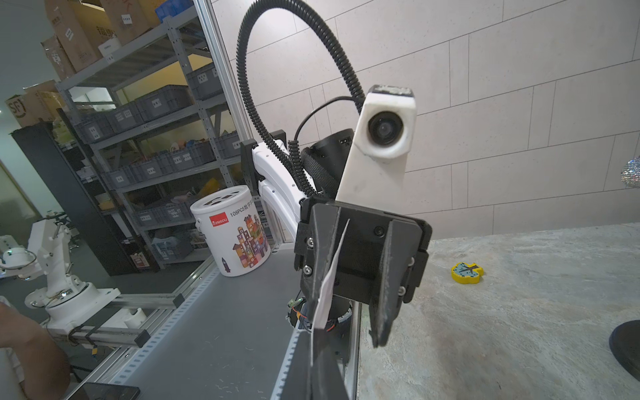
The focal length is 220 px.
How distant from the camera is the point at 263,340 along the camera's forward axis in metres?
0.469

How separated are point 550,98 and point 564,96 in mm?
23

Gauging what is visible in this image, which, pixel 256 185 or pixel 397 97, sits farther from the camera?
pixel 256 185

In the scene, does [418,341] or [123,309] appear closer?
[418,341]

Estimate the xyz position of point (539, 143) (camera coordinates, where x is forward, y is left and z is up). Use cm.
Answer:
(51.6, -52.8, 15.0)

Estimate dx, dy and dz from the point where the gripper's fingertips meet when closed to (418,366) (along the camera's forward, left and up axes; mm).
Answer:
(254, -169, -173)

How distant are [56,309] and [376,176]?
0.994 m

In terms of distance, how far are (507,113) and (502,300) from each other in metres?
0.389

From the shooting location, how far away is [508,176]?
56.0cm

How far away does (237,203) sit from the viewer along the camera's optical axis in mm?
646

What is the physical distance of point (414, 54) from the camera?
0.520 m

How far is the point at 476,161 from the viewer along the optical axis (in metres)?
0.567

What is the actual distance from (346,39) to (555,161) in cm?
55.9

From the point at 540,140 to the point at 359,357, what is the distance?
60.4 centimetres

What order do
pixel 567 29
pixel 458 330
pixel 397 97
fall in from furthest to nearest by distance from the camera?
pixel 567 29, pixel 458 330, pixel 397 97

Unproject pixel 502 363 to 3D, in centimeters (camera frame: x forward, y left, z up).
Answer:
(32.3, -27.9, -20.2)

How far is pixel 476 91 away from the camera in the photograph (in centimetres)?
51.3

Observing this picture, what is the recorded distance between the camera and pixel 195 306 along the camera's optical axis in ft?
2.076

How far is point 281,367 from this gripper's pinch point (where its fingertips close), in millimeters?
378

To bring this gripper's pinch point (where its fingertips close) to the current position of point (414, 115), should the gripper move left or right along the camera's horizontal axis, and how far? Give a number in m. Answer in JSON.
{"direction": "right", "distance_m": 0.067}

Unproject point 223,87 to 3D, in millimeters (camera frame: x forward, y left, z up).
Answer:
(628, 243, 326)

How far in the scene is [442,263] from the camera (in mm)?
522

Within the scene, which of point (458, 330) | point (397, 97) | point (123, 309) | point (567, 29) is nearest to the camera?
point (397, 97)

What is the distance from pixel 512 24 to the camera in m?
0.456

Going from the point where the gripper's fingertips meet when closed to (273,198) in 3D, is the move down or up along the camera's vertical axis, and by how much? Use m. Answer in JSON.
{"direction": "up", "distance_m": 0.073}

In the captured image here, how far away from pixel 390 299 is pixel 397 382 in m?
0.298

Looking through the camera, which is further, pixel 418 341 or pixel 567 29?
pixel 567 29
